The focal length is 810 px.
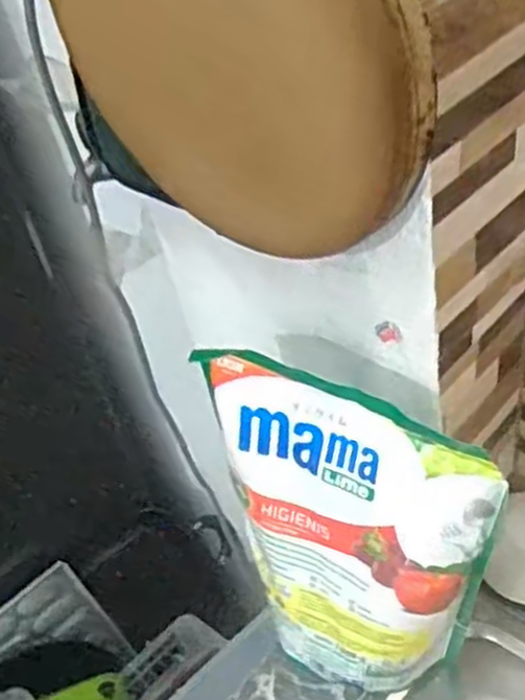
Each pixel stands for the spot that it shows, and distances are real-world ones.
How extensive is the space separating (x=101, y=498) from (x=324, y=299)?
0.640 metres

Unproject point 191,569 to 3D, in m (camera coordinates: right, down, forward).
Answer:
(-0.098, 0.307, 1.112)

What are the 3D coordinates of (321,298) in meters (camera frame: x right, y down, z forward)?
(0.037, -0.030, 0.496)

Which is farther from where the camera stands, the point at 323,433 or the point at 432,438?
the point at 323,433

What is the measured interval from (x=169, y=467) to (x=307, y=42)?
2.681 feet

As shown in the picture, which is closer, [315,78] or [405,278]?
[315,78]

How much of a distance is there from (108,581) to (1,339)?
33.3cm

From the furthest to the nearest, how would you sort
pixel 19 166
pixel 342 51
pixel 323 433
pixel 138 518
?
pixel 138 518, pixel 19 166, pixel 323 433, pixel 342 51

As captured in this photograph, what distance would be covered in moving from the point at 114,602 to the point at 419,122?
0.870m

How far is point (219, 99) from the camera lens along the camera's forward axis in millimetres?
390

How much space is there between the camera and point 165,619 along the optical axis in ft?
3.563

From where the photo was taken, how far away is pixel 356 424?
449 millimetres

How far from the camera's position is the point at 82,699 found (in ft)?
3.002

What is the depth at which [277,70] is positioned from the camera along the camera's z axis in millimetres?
359

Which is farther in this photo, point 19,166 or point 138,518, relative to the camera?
point 138,518

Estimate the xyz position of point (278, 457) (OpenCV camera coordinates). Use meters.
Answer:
(0.010, 0.067, 0.496)

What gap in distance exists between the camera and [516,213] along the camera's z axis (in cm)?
44.8

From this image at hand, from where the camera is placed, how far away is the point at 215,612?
3.672ft

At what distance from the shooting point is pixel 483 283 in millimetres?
449

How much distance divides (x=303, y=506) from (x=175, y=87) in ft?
0.796

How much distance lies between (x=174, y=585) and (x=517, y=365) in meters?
0.708

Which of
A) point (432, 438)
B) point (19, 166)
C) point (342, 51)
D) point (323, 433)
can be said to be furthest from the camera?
point (19, 166)

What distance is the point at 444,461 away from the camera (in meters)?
0.415
